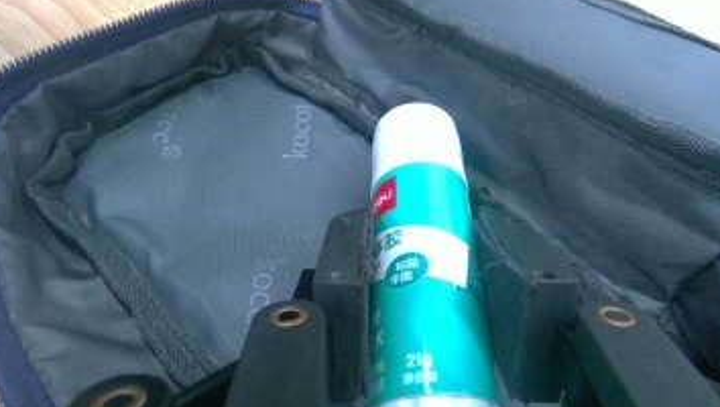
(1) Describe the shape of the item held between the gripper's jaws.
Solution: It is a cylinder with a rounded top end.
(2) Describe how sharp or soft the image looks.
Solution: The image is somewhat soft and low in resolution, with small text slightly blurred.
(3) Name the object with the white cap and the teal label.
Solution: A glue stick
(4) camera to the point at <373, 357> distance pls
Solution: Roughly 8.1 cm
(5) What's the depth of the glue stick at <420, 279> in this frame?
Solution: Roughly 8.4 cm
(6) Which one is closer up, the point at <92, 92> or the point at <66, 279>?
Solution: The point at <66, 279>
